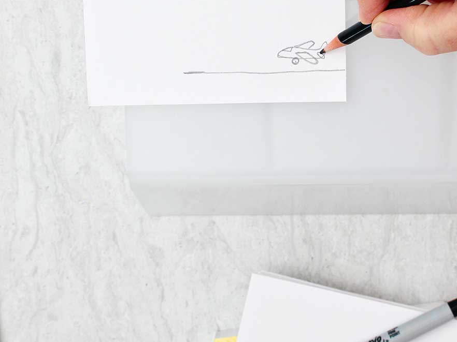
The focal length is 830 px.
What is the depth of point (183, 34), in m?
0.407
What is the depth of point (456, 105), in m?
0.421
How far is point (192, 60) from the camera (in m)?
0.408
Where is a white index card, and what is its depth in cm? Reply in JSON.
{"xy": [213, 25], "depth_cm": 40.7}
